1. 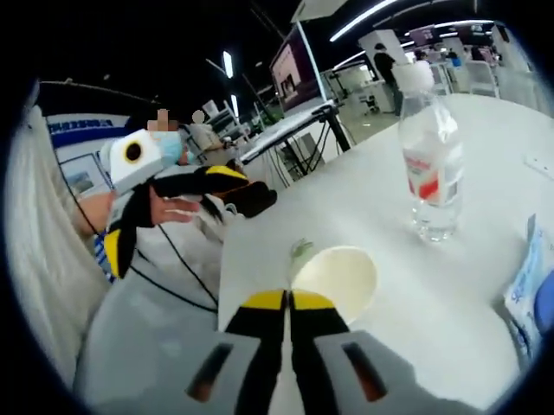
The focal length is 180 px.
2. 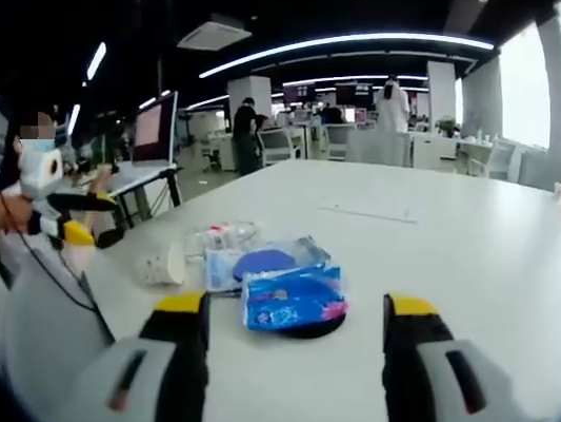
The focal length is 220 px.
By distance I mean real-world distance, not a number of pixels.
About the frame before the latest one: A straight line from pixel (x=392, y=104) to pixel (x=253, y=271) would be 402 centimetres long.
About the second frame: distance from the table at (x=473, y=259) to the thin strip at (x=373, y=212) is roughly 30 centimetres
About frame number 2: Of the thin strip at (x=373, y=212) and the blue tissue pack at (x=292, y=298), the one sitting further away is the thin strip.
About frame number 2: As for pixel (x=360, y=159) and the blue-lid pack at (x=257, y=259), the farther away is pixel (x=360, y=159).
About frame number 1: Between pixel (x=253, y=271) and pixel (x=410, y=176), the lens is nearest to pixel (x=410, y=176).
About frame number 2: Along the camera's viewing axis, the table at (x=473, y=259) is 31 centimetres out.
